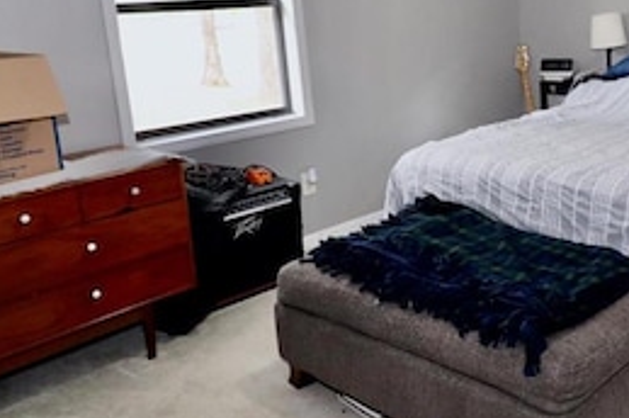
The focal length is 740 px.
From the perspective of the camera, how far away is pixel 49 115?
2.85m

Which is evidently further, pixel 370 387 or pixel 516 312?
pixel 370 387

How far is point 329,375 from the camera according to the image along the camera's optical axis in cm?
262

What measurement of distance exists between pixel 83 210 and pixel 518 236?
5.14ft

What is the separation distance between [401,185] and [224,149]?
1172 mm

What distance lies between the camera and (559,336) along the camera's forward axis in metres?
1.94

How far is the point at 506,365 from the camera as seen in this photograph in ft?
6.44

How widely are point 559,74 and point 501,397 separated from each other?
11.1ft

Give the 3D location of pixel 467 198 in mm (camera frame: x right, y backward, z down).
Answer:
(624, -2951, -44)

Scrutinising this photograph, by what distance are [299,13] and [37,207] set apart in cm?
188

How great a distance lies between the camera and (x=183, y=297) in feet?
11.2

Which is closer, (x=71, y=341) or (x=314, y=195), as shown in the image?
(x=71, y=341)

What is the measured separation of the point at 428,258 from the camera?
2419mm

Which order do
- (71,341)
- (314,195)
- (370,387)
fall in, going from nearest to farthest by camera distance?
(370,387) < (71,341) < (314,195)

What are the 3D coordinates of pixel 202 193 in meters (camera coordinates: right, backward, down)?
(-0.46, -3.49, -0.08)

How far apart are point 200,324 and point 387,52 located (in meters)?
2.00

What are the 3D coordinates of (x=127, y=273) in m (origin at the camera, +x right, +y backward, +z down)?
(-0.67, -3.09, 0.23)

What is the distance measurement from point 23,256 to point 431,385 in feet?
4.89

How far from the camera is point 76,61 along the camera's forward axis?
3545 millimetres

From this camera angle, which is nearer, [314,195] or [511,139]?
[511,139]

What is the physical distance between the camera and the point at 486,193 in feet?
9.41

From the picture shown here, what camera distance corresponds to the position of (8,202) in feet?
9.07

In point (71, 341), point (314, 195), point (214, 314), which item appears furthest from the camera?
point (314, 195)
